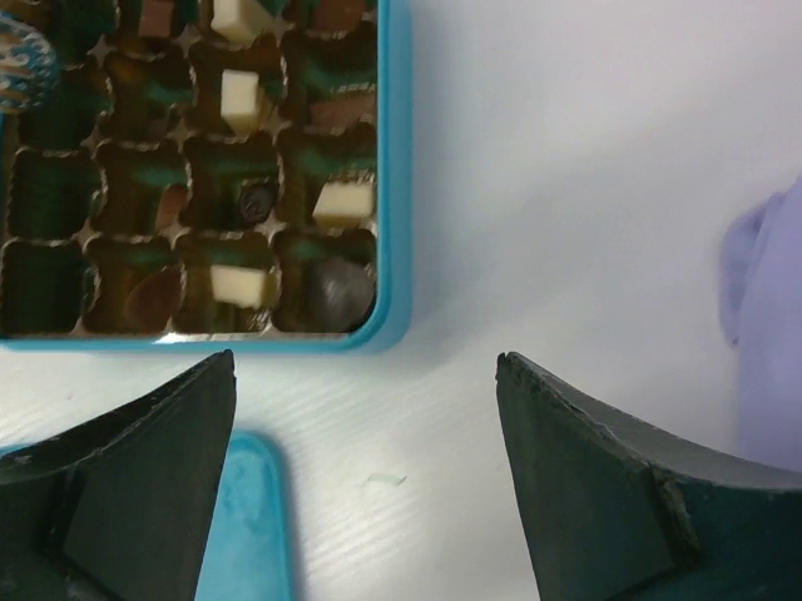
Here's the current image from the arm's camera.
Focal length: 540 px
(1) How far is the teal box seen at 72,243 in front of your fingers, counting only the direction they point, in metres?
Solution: 0.095 m
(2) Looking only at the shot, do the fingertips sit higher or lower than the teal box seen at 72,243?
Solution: lower
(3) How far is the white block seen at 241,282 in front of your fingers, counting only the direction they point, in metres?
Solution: 0.076 m
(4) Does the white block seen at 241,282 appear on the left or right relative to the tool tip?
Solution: left
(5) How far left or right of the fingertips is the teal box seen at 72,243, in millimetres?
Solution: left by 134 mm
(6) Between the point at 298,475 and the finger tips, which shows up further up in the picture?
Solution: the finger tips
